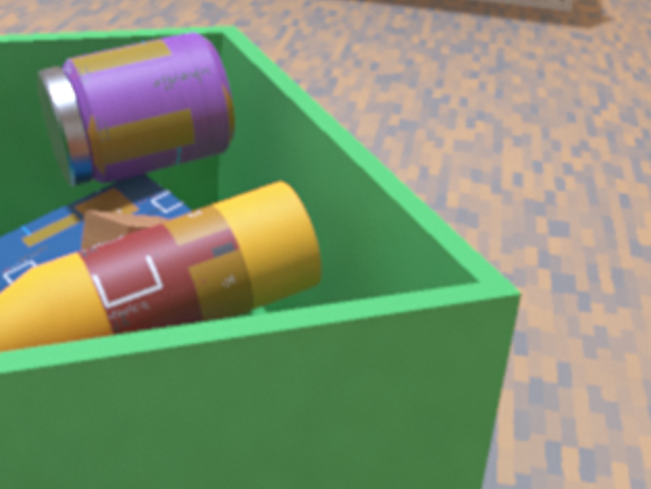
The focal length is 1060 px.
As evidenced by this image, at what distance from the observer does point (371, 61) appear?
1.30m

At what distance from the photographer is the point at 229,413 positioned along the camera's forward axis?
1.434ft

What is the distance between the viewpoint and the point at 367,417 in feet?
1.54

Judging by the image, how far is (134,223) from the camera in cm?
58.7

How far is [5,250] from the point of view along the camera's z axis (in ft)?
2.11

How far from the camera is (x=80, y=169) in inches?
25.33

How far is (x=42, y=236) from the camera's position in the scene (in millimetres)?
650

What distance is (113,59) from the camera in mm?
649

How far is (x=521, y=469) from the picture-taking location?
0.63 metres
